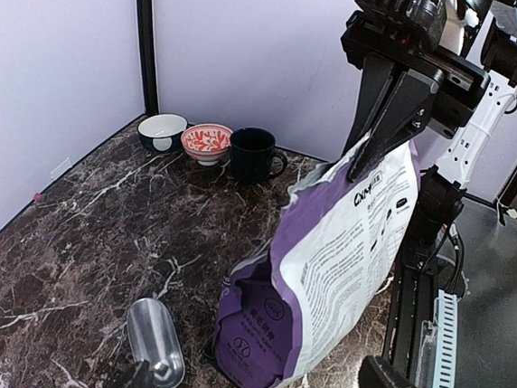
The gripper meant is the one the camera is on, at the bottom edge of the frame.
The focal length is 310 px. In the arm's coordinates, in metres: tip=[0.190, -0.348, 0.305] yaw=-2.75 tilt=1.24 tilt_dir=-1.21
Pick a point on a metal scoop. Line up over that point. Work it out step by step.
Metal scoop: pixel (154, 340)
Spot straight below the gripper: below the picture
Offset right in the picture: about -0.102 m
Offset up in the picture: about 0.110 m
Picture right, in the arm's axes = (cos(yaw), sin(yaw)) = (cos(-2.75), sin(-2.75)) = (-0.924, -0.382)
Picture up, in the arm's axes = (-sin(yaw), cos(yaw)) = (0.382, -0.924)
Move = offset right * picture right + offset up * picture up = -0.102 * (-0.924, -0.382) + 0.110 * (0.382, -0.924) = (0.136, -0.063) m
Target = tip + move = (0.190, -0.348) + (0.136, -0.063) = (0.326, -0.411) m
Length of the move = sqrt(0.136^2 + (-0.063)^2) = 0.150 m
Already lined up (within 0.02 m)? 0.150 >= 0.02, so no
